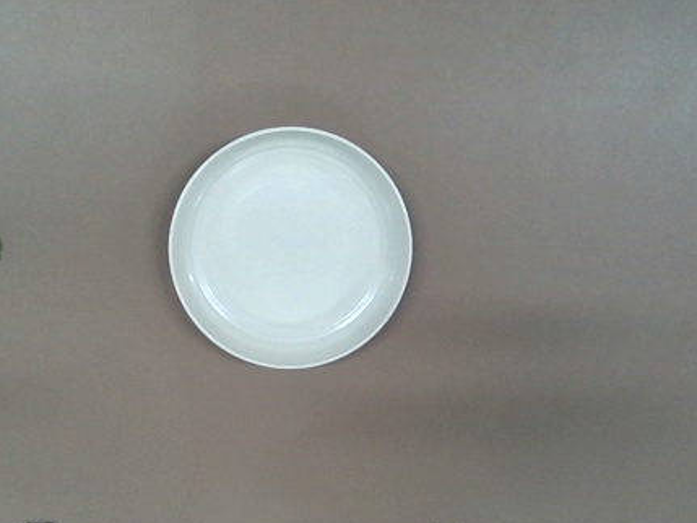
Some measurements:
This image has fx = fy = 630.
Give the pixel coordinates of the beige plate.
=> <288, 246>
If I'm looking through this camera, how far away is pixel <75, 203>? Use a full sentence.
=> The distance between the camera and pixel <75, 203> comes out to 508 millimetres.
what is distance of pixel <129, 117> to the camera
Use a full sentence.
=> The depth at pixel <129, 117> is 503 millimetres.
